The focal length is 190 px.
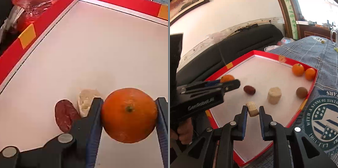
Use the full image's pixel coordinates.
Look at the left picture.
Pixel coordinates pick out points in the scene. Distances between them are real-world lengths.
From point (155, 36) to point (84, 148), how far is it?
0.191 metres

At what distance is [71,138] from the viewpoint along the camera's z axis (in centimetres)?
8.4

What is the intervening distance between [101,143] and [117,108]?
59 mm

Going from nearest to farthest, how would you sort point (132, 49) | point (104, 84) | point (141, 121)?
point (141, 121) < point (104, 84) < point (132, 49)

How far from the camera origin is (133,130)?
9.8 centimetres

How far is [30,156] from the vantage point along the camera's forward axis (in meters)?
0.082

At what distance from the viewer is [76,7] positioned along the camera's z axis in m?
0.251

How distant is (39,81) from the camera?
0.603 feet

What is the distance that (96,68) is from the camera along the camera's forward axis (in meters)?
0.193

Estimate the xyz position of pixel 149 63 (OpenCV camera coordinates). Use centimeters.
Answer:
(7.2, -2.3, 19.7)

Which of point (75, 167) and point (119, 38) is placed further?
point (119, 38)

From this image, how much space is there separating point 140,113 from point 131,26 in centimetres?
16.7

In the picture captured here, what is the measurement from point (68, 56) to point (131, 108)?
12.1 centimetres

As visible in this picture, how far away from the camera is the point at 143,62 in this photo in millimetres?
198

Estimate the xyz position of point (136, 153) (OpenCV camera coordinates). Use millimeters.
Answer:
(39, 57, 141)

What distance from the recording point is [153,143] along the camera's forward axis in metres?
0.145

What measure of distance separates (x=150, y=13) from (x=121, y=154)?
19.3cm

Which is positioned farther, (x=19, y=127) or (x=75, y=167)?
(x=19, y=127)

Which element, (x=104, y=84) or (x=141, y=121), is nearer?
(x=141, y=121)

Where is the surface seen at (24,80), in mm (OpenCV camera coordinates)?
(-60, -2, 184)

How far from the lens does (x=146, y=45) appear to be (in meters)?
0.212

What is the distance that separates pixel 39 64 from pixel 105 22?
4.13 inches

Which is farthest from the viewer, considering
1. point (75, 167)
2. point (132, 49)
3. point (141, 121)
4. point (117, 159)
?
point (132, 49)
